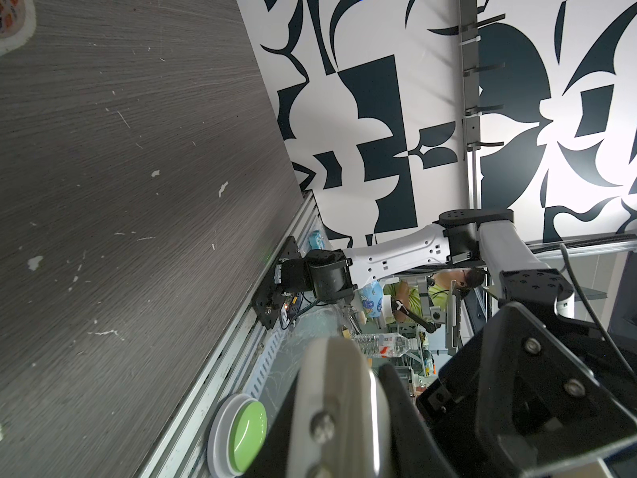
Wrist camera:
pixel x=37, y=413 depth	21.9 cm
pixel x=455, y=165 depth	65.2 cm
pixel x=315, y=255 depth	49.5 cm
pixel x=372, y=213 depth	77.9 cm
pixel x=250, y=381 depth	43.2 cm
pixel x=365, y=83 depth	61.1 cm
